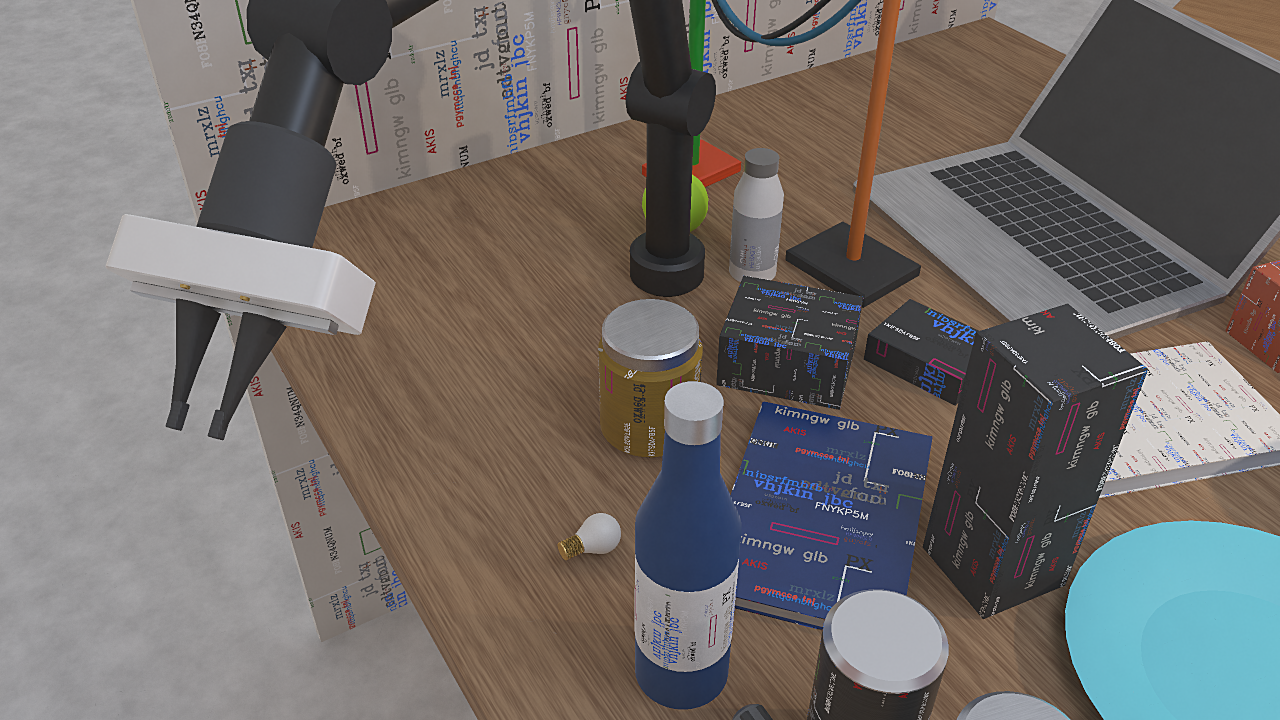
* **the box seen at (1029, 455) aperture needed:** 97 mm
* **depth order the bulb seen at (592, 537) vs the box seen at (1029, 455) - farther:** the bulb
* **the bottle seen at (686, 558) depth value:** 611 mm
